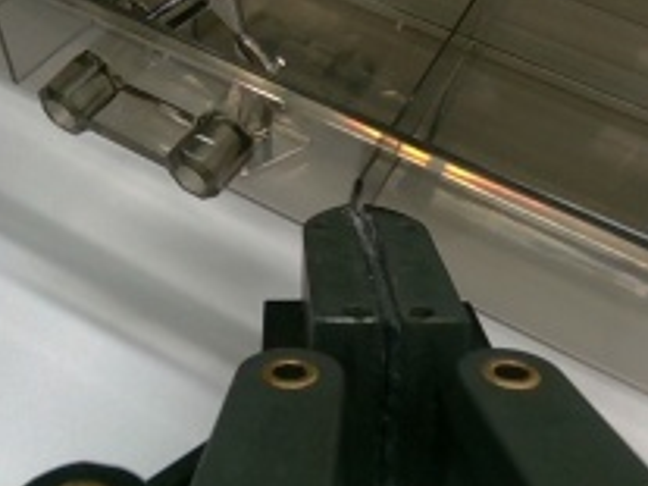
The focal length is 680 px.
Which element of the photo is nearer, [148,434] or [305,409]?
[305,409]

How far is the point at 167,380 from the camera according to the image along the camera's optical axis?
0.134 m

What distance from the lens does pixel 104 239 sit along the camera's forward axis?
15.1 cm

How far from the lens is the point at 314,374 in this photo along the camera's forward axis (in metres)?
0.071

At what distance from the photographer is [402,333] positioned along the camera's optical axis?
0.253 feet

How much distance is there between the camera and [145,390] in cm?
13.2

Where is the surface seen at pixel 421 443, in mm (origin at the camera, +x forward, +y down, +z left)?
(79, 23, -11)

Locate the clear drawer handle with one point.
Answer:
(145, 126)

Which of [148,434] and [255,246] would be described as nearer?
[148,434]

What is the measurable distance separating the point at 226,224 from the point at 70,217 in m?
0.036

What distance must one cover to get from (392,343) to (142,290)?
3.24 inches

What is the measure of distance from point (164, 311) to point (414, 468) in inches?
3.05

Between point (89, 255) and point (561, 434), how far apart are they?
0.373ft

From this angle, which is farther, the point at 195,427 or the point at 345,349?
the point at 195,427

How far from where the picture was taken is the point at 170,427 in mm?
128

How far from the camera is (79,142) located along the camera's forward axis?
0.167 metres

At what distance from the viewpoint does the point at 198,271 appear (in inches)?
5.91

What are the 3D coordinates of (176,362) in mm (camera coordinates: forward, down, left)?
(136, 24, 30)
